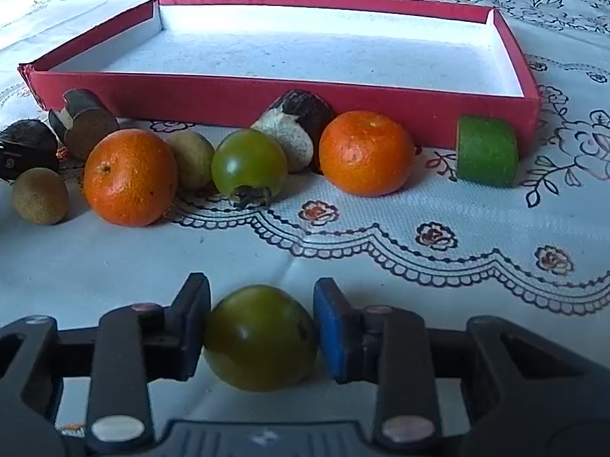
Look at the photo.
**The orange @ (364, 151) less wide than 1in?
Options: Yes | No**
No

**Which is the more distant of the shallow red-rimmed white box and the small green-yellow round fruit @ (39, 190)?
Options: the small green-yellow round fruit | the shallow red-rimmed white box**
the shallow red-rimmed white box

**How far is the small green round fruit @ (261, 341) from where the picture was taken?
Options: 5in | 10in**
5in

